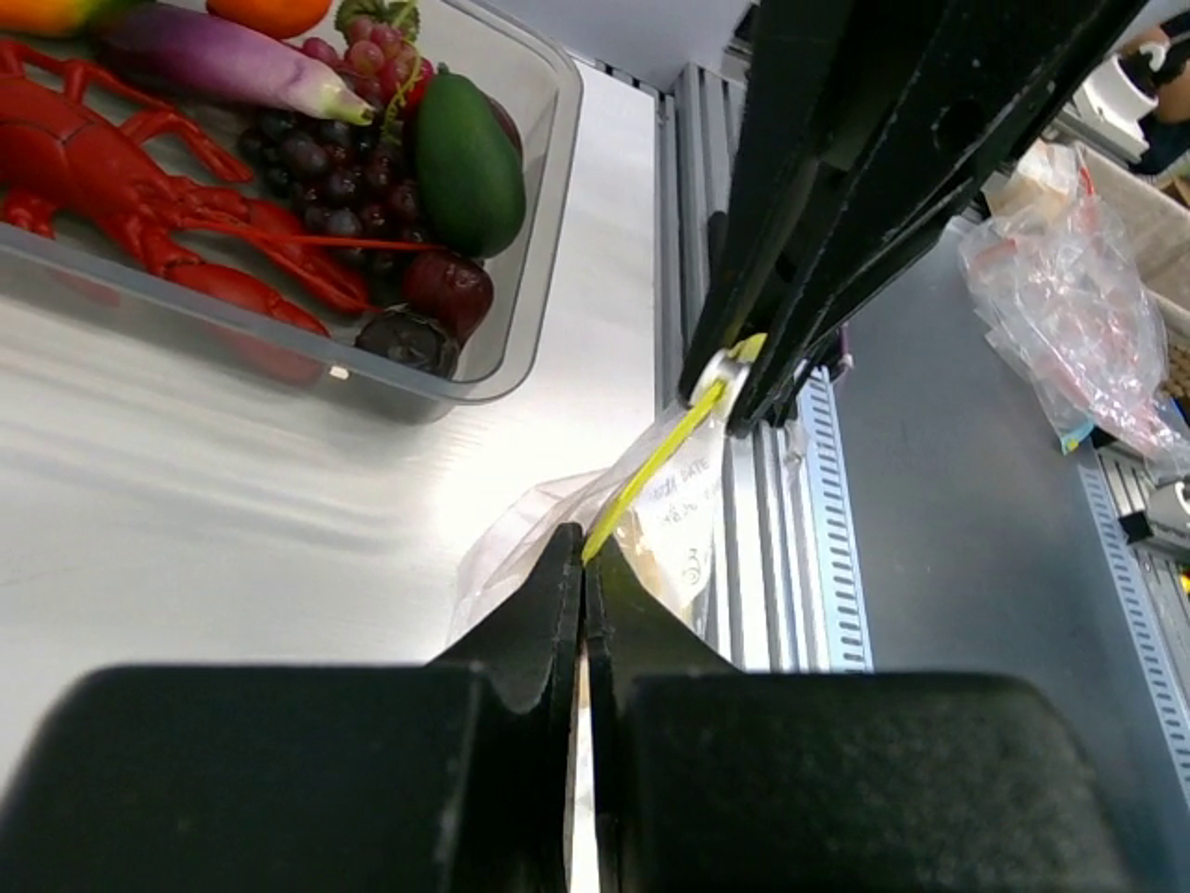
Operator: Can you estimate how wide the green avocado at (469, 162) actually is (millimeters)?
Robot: 56
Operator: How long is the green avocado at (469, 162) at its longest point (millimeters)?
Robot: 100
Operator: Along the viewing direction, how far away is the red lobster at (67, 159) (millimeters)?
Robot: 343
